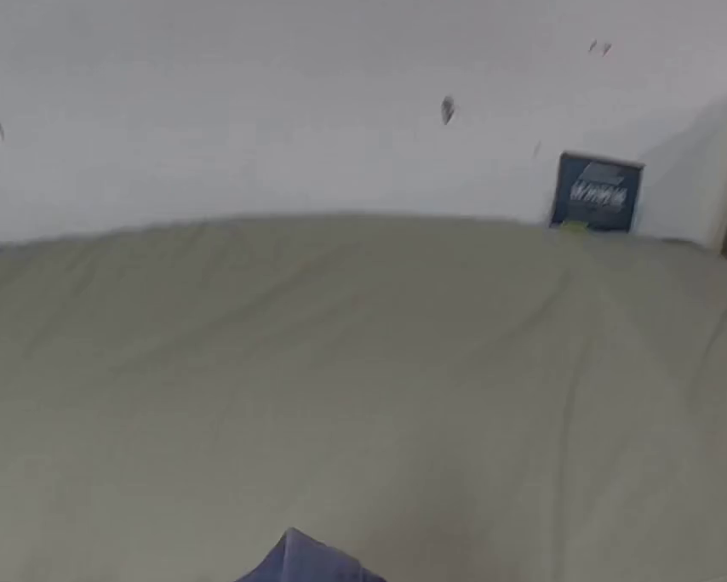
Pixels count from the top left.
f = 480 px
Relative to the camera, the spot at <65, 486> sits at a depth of 14 in.
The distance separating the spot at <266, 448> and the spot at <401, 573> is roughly 7 in.
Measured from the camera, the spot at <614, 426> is 16 in away.
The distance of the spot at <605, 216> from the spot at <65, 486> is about 41 in.
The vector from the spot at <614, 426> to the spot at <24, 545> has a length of 22 in.
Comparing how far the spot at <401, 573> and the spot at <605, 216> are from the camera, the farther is the spot at <605, 216>.
